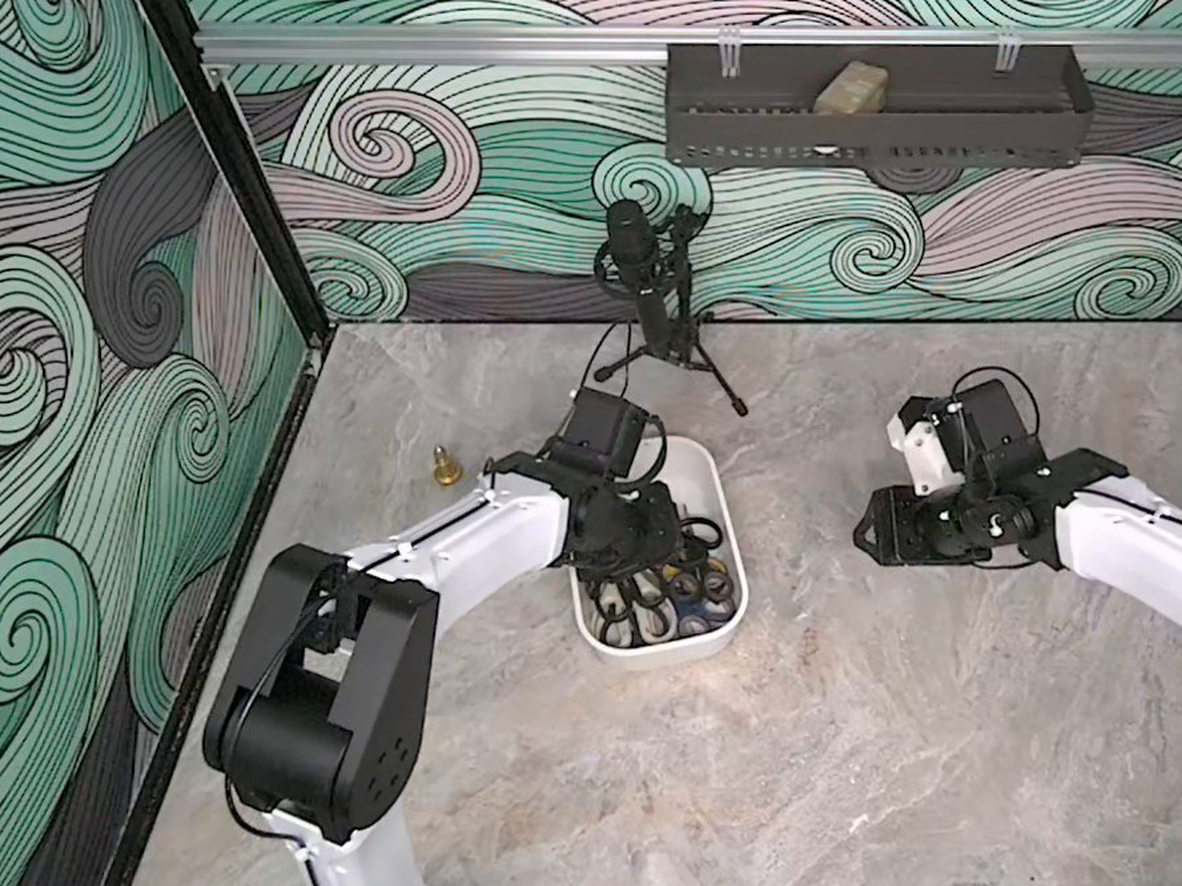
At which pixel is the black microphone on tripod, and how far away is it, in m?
(647, 252), 0.982 m
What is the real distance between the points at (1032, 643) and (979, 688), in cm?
7.5
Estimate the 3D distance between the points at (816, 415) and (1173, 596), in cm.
60.5
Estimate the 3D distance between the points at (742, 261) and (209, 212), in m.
0.600
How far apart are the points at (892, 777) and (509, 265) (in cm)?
75.8
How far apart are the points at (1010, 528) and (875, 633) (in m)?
0.330
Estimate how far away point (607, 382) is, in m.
1.179
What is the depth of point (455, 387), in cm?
118.0
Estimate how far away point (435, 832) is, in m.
0.841
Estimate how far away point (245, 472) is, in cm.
111.6
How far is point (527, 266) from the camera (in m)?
1.233
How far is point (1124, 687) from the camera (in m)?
0.926
